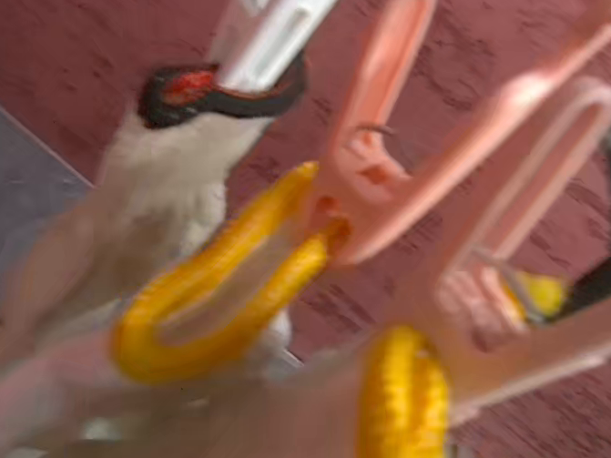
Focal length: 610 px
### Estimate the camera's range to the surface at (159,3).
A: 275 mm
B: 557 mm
B

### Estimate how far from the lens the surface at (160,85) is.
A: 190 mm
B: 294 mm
A

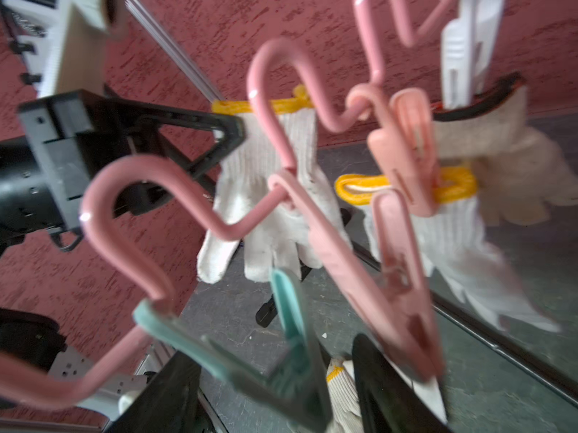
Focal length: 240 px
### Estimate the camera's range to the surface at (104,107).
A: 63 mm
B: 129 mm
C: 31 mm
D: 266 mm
B

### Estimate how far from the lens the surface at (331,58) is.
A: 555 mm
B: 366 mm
A

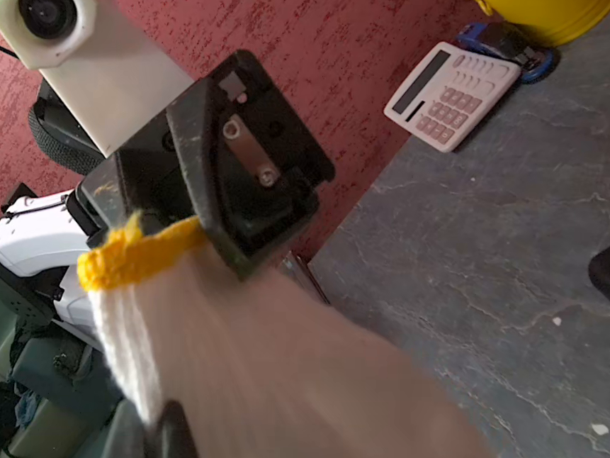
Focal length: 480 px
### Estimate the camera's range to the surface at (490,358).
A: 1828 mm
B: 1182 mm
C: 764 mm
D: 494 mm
D

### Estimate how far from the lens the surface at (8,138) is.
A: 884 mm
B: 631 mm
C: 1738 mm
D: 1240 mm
B

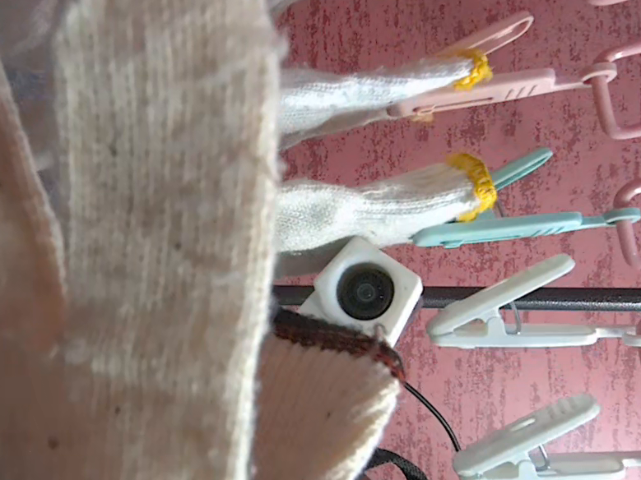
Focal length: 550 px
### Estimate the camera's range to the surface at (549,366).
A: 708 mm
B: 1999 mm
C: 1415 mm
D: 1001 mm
A

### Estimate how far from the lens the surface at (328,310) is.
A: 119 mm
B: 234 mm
B

